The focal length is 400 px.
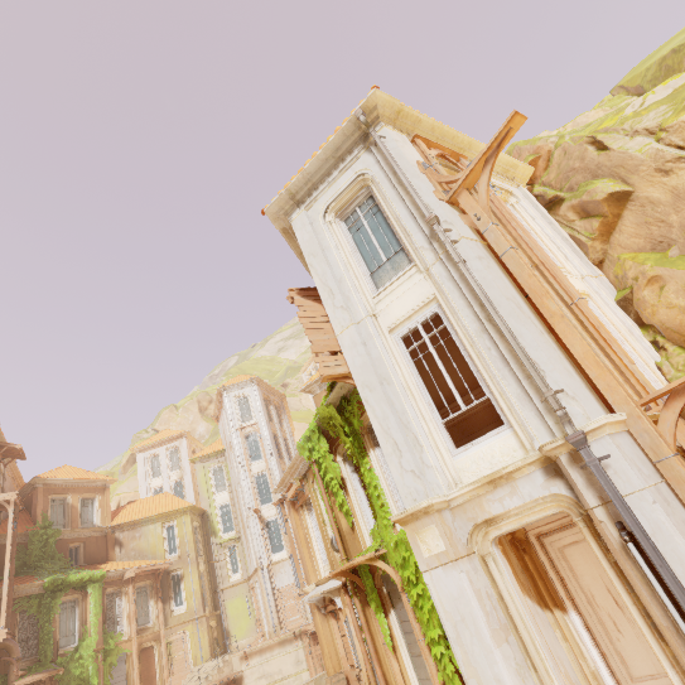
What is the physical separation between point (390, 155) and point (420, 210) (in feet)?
5.12

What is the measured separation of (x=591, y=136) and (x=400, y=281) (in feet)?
23.1

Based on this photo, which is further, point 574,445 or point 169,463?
point 169,463

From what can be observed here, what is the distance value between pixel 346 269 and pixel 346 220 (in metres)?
1.74

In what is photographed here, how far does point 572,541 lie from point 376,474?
532cm

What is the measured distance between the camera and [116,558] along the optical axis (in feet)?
101

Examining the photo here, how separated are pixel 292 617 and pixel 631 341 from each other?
2942 cm

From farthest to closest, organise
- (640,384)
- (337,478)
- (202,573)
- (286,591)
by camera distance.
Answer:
(202,573)
(286,591)
(337,478)
(640,384)

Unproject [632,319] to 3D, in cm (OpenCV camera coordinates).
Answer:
(702, -54, 999)

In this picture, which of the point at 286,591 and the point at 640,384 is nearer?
the point at 640,384

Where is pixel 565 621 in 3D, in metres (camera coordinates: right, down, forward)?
(4.05, 5.07, 7.25)

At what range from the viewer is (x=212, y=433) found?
58751 millimetres

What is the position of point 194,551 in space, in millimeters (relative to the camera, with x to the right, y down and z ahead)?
(-12222, 17324, 32473)

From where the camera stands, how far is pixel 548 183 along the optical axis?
13.0 metres

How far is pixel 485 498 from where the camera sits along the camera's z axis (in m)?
6.36

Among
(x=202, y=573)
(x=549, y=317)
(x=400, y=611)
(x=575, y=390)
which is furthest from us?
(x=202, y=573)

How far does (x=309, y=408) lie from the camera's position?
6609 cm

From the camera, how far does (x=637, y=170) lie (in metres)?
9.58

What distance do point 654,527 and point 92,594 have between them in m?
33.3

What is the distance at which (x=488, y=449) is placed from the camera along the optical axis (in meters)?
6.71

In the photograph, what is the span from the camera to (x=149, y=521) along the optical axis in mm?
32930

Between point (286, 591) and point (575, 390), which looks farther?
point (286, 591)

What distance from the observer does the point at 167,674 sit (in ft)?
89.9
